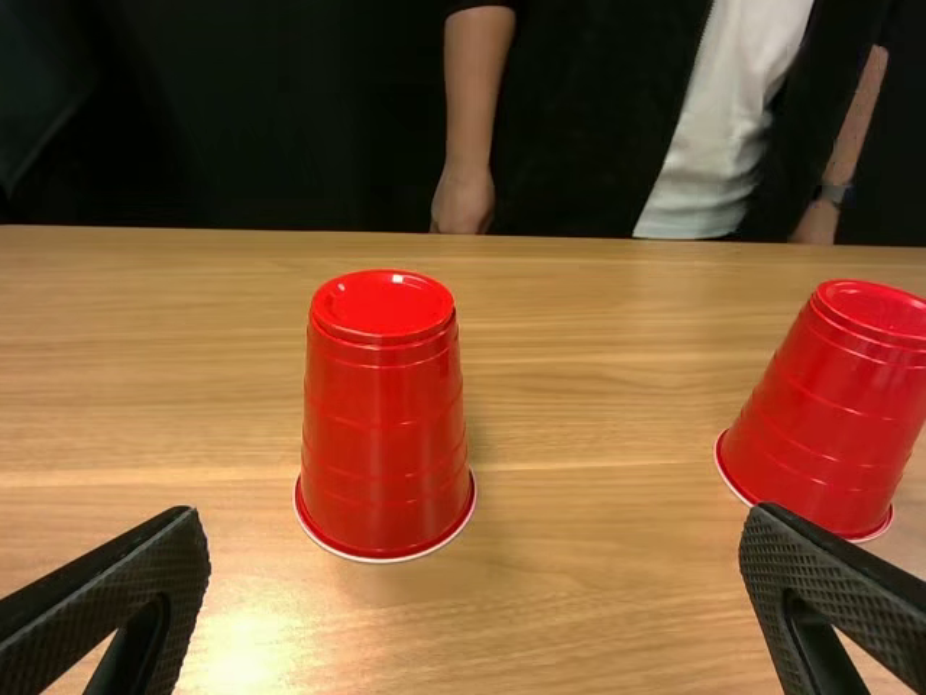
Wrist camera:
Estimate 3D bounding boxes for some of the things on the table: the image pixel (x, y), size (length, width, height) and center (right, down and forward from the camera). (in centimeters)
- red plastic cup: [387, 475], [7.2, 7.0, 11.2], [-3.4, 3.6, 26.0] cm

